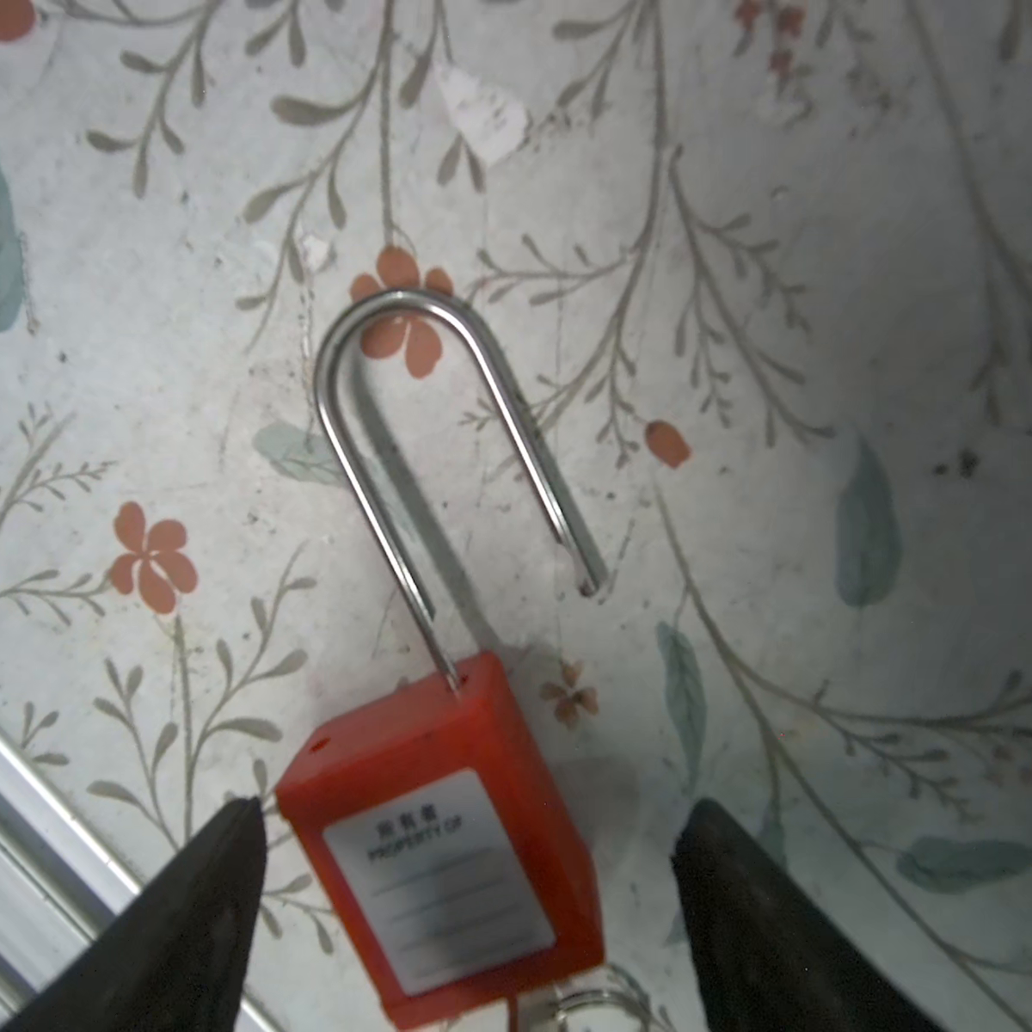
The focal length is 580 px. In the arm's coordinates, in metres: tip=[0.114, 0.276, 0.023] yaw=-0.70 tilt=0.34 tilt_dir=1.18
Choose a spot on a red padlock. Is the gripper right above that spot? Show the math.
Red padlock: at (420, 801)
Going straight down, the gripper lands at: (467, 833)
Offset right in the picture ≈ -0.006 m
Offset up in the picture ≈ 0.009 m
Picture right, in the arm's axes = (cos(yaw), sin(yaw)) = (cos(-0.70), sin(-0.70)) = (0.765, -0.644)
Picture up, in the arm's axes = (-sin(yaw), cos(yaw)) = (0.644, 0.765)
Move = offset right · picture right + offset up · picture up = -0.006 · (0.765, -0.644) + 0.009 · (0.644, 0.765) = (0.001, 0.011) m
Goal = tip + move = (0.114, 0.276) + (0.001, 0.011) = (0.115, 0.287) m
Length of the move = √(0.001² + 0.011²) = 0.011 m
Lined up (within 0.02 m)? 0.011 < 0.02, so yes
